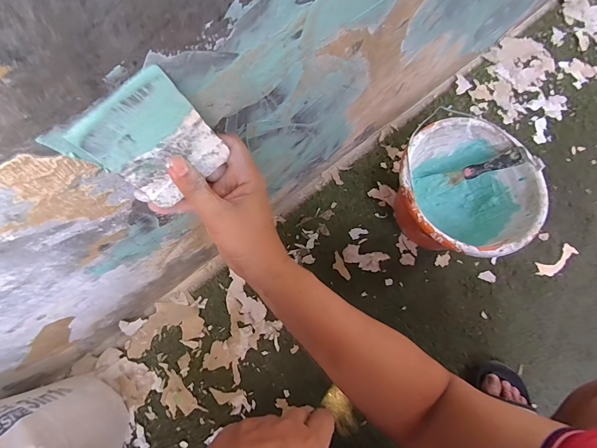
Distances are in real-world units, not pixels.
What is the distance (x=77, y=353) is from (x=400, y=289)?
59.2 centimetres

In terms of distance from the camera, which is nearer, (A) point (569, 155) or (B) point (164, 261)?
(B) point (164, 261)

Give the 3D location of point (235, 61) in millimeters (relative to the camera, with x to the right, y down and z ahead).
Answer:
(-52, -132, 273)

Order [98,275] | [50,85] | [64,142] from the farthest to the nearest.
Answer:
[98,275] > [64,142] > [50,85]

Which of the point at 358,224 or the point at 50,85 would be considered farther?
the point at 358,224

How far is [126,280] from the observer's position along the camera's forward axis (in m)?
0.470

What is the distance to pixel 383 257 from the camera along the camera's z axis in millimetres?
682

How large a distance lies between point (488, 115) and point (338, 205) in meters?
0.445

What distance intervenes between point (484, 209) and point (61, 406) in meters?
0.772

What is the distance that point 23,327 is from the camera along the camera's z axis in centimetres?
37.2

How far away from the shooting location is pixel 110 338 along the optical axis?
23.49 inches

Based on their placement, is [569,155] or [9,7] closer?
[9,7]

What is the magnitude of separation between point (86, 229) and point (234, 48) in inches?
8.31

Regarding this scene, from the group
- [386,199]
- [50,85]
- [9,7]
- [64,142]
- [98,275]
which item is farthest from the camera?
[386,199]

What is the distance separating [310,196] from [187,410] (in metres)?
0.461

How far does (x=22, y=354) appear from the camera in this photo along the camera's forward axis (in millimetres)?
425

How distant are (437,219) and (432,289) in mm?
147

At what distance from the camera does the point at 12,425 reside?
370mm

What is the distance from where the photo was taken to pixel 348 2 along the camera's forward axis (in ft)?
1.052

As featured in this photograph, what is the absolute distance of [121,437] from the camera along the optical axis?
53.8cm

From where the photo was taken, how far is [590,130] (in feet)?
2.736

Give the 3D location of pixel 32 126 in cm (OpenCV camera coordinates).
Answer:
(-16.0, -5.8, 19.6)

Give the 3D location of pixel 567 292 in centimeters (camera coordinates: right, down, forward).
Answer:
(54.7, 14.0, 71.3)
